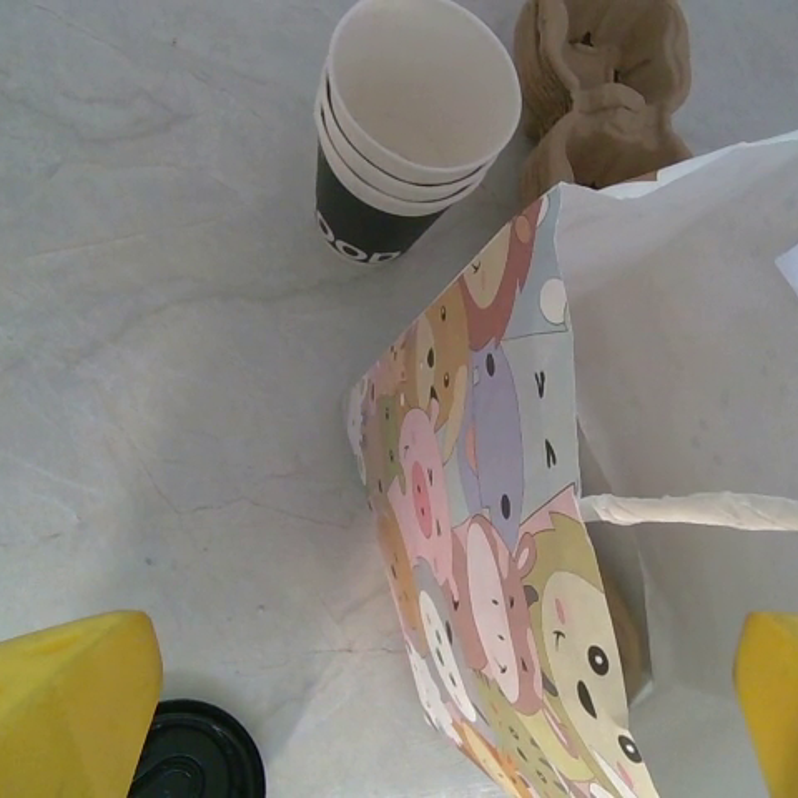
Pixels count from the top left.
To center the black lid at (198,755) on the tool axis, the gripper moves 0.12 metres left and 0.22 metres down.
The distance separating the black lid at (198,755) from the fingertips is 0.29 metres.
